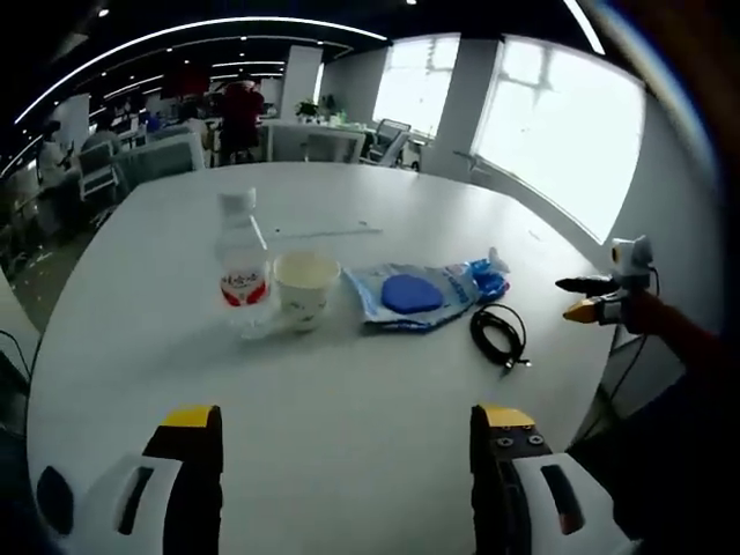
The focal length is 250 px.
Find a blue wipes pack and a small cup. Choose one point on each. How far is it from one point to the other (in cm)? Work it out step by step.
Blue wipes pack: pixel (409, 297), depth ≈ 35.5 cm
Small cup: pixel (304, 274), depth ≈ 26.6 cm
Offset in the image plane ≈ 13.7 cm
Depth offset = 35.5 - 26.6 = 8.9 cm
Total distance = √(offset in the image plane² + depth offset²) = √(13.7² + 8.9²) = 16.3 cm
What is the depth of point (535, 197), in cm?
171.6
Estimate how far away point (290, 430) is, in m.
0.212
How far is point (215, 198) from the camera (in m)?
0.532
